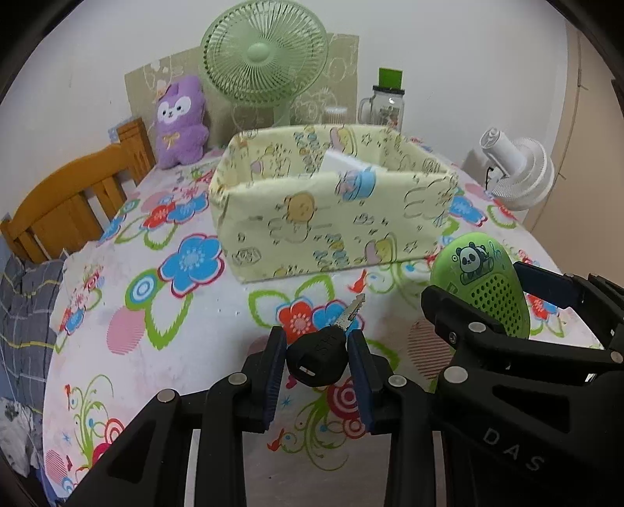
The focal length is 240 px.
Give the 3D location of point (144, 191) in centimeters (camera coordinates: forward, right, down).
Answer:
(37.6, -34.4, -16.5)

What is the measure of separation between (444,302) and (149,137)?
0.70m

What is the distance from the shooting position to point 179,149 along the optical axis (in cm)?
40.9

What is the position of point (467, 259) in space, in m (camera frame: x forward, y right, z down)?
(0.116, 0.087, -0.007)

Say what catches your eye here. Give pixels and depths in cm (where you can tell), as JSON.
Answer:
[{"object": "pale yellow fabric box", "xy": [331, 230], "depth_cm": 17.8}, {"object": "purple plush toy", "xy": [181, 121], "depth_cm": 37.6}, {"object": "small white fan", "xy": [518, 173]}, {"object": "green fan", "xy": [265, 58]}, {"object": "green lid", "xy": [390, 78], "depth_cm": 35.8}, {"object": "black-headed key", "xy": [318, 357], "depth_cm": 11.2}]

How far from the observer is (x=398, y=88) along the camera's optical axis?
0.37 m

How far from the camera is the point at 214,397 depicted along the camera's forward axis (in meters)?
0.06

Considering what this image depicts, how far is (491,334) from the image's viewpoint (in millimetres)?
64

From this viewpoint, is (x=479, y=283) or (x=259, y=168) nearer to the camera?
(x=479, y=283)

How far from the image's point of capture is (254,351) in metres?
0.17

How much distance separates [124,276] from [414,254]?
1.076ft

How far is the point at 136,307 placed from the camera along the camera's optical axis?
0.644ft

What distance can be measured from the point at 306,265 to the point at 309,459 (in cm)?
15.1

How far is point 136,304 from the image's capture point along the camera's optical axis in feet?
0.65

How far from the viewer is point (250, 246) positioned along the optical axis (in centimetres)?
17.5

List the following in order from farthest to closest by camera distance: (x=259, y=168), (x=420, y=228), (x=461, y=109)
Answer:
1. (x=461, y=109)
2. (x=259, y=168)
3. (x=420, y=228)

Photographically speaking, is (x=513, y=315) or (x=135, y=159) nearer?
(x=513, y=315)

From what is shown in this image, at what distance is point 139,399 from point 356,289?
212mm
